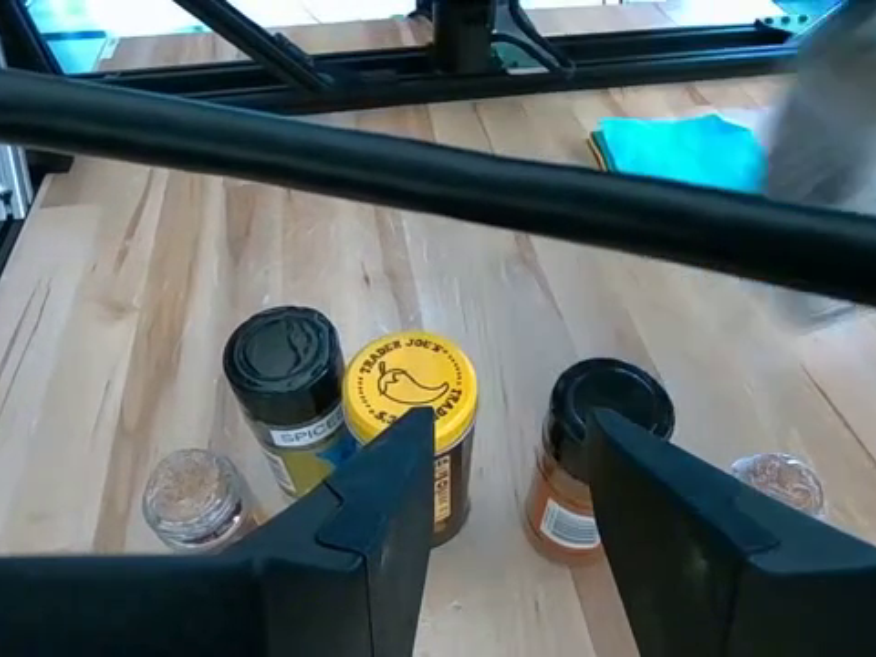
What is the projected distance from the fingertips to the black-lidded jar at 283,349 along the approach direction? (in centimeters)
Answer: 11.1 centimeters from the fingertips.
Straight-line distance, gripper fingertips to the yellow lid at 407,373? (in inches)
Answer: The yellow lid at 407,373 is 4.3 inches away.
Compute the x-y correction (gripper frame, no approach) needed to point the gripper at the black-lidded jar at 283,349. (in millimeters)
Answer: Move 77 millimeters left and 29 millimeters down.
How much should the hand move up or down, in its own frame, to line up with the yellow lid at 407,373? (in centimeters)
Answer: You'd move 3.3 centimeters down.
